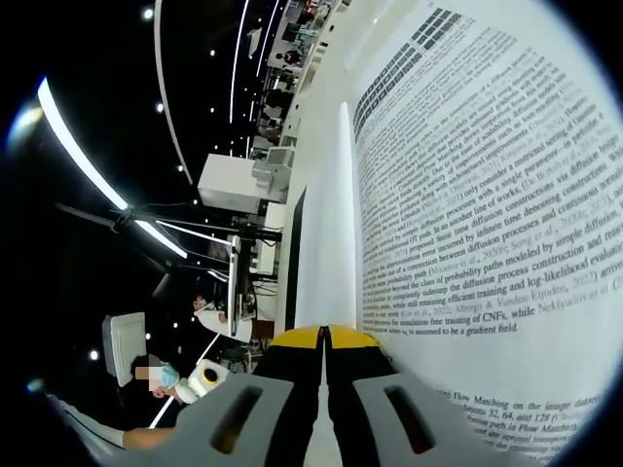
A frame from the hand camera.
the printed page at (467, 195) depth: 5.1 centimetres.
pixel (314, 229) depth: 24.2 centimetres.
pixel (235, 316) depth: 46.3 centimetres.
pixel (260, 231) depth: 67.0 centimetres.
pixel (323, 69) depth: 48.3 centimetres.
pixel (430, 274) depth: 6.2 centimetres.
